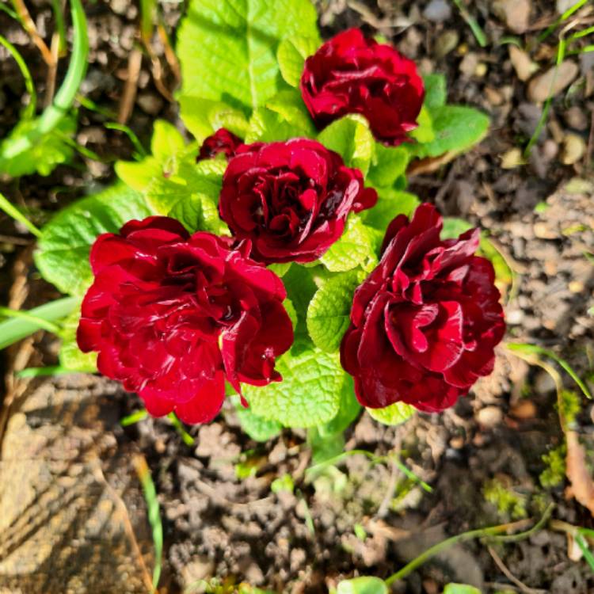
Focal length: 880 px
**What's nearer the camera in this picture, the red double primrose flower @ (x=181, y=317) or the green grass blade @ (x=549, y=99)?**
The red double primrose flower is closest.

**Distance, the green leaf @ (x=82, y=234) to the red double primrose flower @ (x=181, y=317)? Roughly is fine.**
Estimated: 2 inches.

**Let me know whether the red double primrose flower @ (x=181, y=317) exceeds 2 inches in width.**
no

